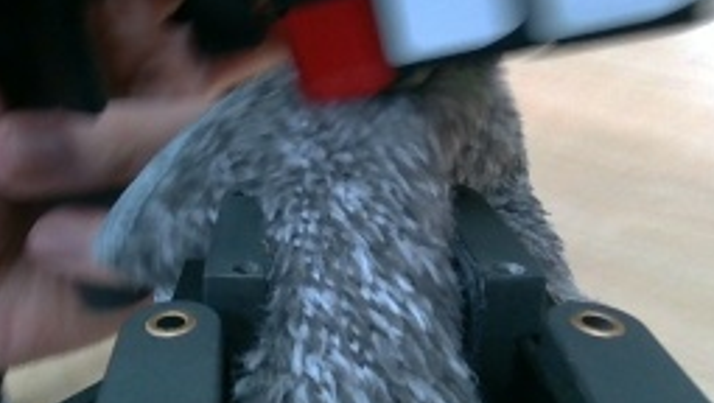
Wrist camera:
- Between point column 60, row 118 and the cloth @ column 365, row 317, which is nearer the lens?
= cloth @ column 365, row 317
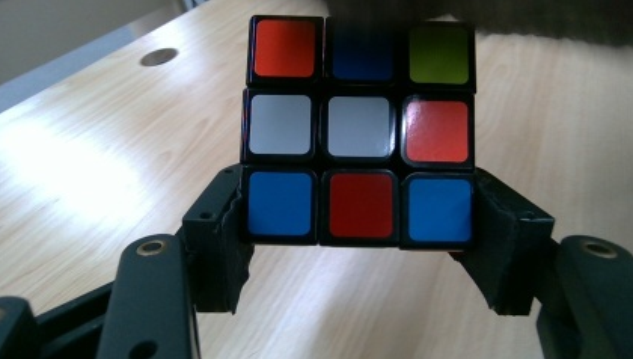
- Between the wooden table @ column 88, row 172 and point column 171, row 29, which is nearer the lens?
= wooden table @ column 88, row 172
